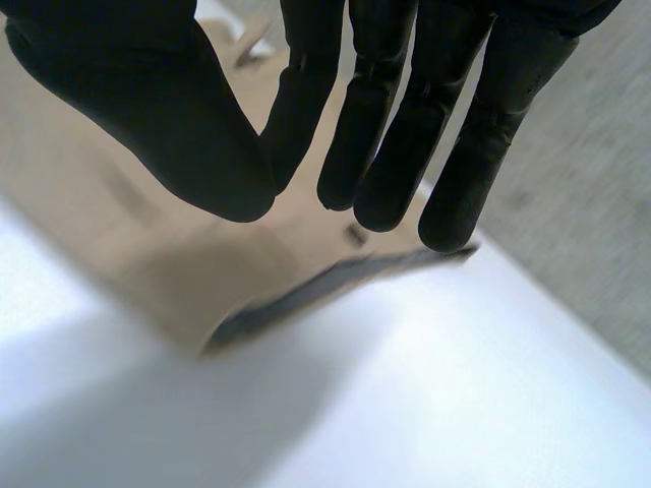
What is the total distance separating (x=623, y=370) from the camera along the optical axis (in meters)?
0.503

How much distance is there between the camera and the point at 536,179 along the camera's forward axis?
55.6 cm

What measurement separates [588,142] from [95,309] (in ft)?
1.928

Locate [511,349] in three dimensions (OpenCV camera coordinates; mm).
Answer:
(164, 94, 346)

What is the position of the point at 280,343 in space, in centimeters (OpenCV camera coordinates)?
(-2.1, 5.1, 19.8)

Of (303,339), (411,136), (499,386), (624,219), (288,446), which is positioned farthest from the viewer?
(624,219)

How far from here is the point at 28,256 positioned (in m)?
0.157

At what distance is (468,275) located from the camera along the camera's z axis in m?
0.425

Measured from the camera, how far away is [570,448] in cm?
28.2

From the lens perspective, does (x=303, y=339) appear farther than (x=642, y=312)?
No

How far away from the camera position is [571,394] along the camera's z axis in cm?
35.1

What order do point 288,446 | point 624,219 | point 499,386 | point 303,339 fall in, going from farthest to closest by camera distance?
point 624,219
point 499,386
point 303,339
point 288,446

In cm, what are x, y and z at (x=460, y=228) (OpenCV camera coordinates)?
(4.0, -0.4, 11.6)

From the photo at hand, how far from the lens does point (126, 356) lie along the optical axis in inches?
5.89

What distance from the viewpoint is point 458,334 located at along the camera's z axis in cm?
31.0

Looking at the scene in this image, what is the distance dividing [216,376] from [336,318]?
90 mm

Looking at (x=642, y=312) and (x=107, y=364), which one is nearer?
(x=107, y=364)

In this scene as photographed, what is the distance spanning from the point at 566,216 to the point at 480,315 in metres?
0.281

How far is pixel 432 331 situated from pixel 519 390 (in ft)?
0.274

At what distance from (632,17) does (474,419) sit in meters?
0.524

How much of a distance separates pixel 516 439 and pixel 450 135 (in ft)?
1.527

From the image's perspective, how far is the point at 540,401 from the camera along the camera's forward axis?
0.308m

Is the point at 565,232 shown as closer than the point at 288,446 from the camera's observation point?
No
